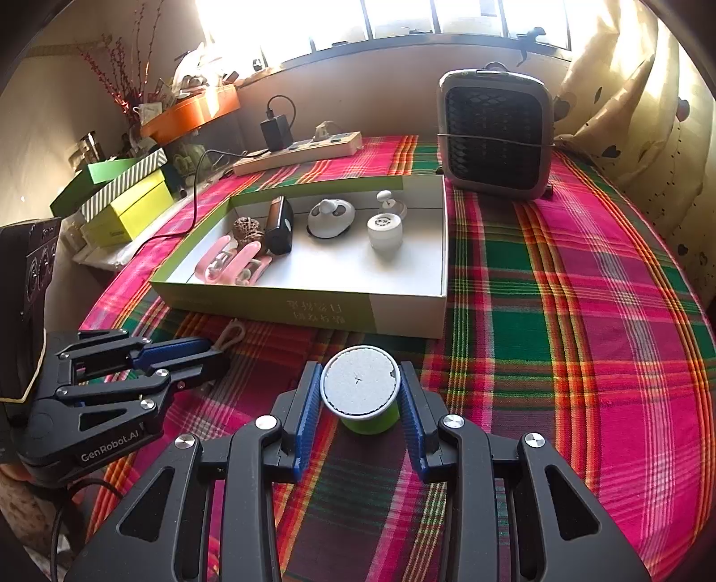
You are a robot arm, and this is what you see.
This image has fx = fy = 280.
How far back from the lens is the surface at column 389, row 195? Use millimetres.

211 mm.

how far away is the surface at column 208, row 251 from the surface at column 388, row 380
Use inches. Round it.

8 in.

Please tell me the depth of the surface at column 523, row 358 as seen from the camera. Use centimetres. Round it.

13 cm.

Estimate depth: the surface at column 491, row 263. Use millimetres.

183 mm.

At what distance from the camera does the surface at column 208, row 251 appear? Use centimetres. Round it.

22 cm.

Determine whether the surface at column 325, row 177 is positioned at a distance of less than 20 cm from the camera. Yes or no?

No.

